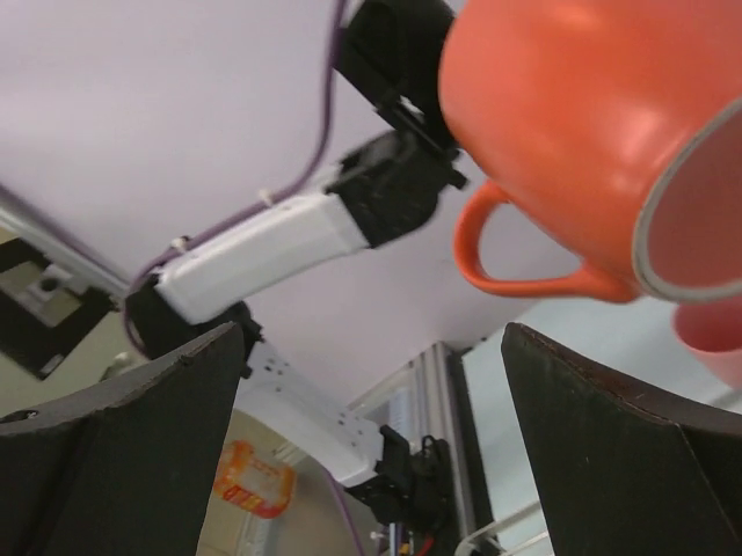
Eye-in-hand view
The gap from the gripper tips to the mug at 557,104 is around 85 millimeters.
